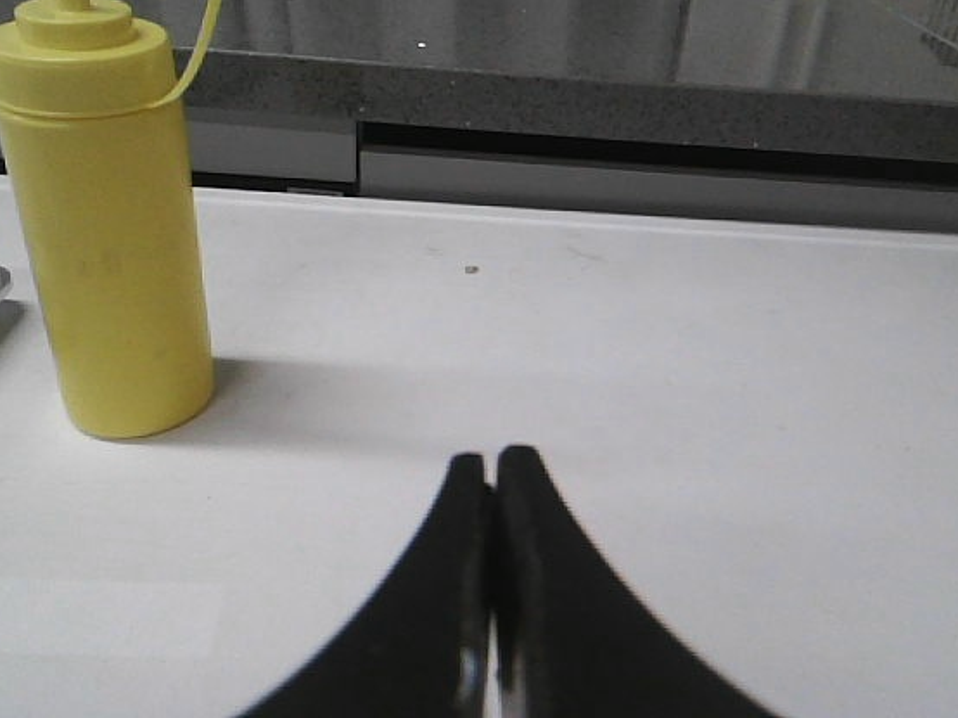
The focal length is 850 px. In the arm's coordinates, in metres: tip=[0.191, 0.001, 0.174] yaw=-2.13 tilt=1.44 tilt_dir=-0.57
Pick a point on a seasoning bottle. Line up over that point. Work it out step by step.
Seasoning bottle: pixel (102, 217)
Where the gripper would land: below the picture
Error right in the picture ≈ -0.143 m
Error up in the picture ≈ 0.198 m
Picture right, in the arm's axes = (cos(yaw), sin(yaw)) = (cos(-2.13), sin(-2.13)) = (-0.531, -0.848)
Picture up, in the arm's axes = (-sin(yaw), cos(yaw)) = (0.848, -0.531)
Move = error right · picture right + error up · picture up = -0.143 · (-0.531, -0.848) + 0.198 · (0.848, -0.531) = (0.244, 0.016) m
Target = tip + move = (0.191, 0.001) + (0.244, 0.016) = (0.435, 0.017) m
Distance to move = √(0.244² + 0.016²) = 0.245 m
Lined up before the move (within 0.02 m)? 0.245 ≥ 0.02, so no
